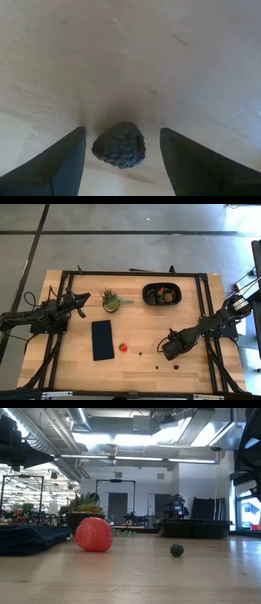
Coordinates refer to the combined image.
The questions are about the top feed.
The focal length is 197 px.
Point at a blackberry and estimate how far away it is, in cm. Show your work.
Location: (119, 144)
Edge pixels: (101, 160), (141, 134)
Size in pixels = √((141 - 101)² + (160 - 134)²) = 48 px
Actual size ≈ 2.5 cm
Depth = focal length · actual size / size in pixels = 197 · 2.5 / 48 = 10.3 cm
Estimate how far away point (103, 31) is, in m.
0.085
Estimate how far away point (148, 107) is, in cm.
10.5
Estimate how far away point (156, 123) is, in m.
0.110
